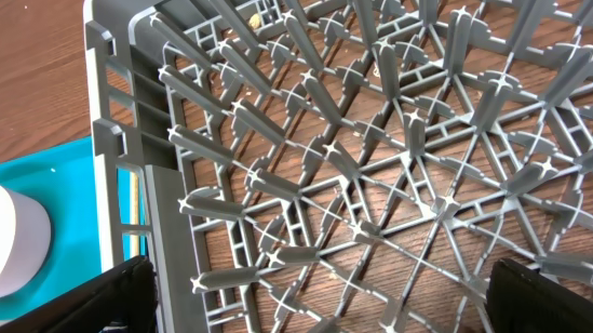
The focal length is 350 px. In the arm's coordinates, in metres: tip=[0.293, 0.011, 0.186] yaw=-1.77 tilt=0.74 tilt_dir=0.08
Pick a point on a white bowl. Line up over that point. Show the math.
White bowl: pixel (9, 247)
Going straight down, the gripper lands at: (380, 257)
Error right in the picture: about -0.325 m
Error up in the picture: about 0.005 m
Picture right, in the arm's axes = (cos(yaw), sin(yaw)) = (cos(-1.77), sin(-1.77)) = (-0.198, -0.980)
Picture up, in the arm's axes = (-sin(yaw), cos(yaw)) = (0.980, -0.198)
Move = error right * picture right + error up * picture up = -0.325 * (-0.198, -0.980) + 0.005 * (0.980, -0.198) = (0.069, 0.318) m
New position = tip + move = (0.293, 0.011) + (0.069, 0.318) = (0.362, 0.329) m
Distance to move = sqrt(0.069^2 + 0.318^2) = 0.325 m
Lined up to begin with (within 0.02 m)? 0.325 >= 0.02, so no
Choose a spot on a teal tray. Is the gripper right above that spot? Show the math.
Teal tray: pixel (76, 171)
Going straight down, the gripper lands at: (380, 257)
Error right in the picture: about -0.328 m
Error up in the picture: about 0.085 m
Picture right, in the arm's axes = (cos(yaw), sin(yaw)) = (cos(-1.77), sin(-1.77)) = (-0.198, -0.980)
Picture up, in the arm's axes = (-sin(yaw), cos(yaw)) = (0.980, -0.198)
Move = error right * picture right + error up * picture up = -0.328 * (-0.198, -0.980) + 0.085 * (0.980, -0.198) = (0.148, 0.305) m
New position = tip + move = (0.293, 0.011) + (0.148, 0.305) = (0.441, 0.316) m
Distance to move = sqrt(0.148^2 + 0.305^2) = 0.339 m
Lined up (within 0.02 m)? 0.339 >= 0.02, so no
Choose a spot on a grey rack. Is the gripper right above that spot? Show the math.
Grey rack: pixel (163, 214)
Going straight down, the gripper lands at: (380, 257)
Error right in the picture: about -0.168 m
Error up in the picture: about 0.031 m
Picture right, in the arm's axes = (cos(yaw), sin(yaw)) = (cos(-1.77), sin(-1.77)) = (-0.198, -0.980)
Picture up, in the arm's axes = (-sin(yaw), cos(yaw)) = (0.980, -0.198)
Move = error right * picture right + error up * picture up = -0.168 * (-0.198, -0.980) + 0.031 * (0.980, -0.198) = (0.064, 0.159) m
New position = tip + move = (0.293, 0.011) + (0.064, 0.159) = (0.357, 0.170) m
Distance to move = sqrt(0.064^2 + 0.159^2) = 0.171 m
Lined up (within 0.02 m)? 0.171 >= 0.02, so no
